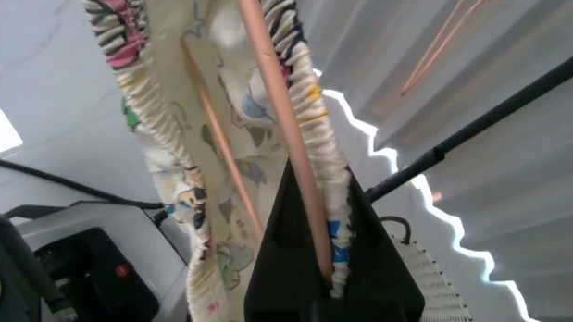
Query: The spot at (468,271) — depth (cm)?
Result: 133.1 cm.
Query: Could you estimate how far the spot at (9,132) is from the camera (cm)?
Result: 103.3 cm.
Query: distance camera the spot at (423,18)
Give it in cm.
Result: 101.1 cm.
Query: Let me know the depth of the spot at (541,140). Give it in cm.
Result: 94.2 cm.
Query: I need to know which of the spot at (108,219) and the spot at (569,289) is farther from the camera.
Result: The spot at (569,289).
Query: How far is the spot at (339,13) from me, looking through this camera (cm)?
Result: 125.3 cm.
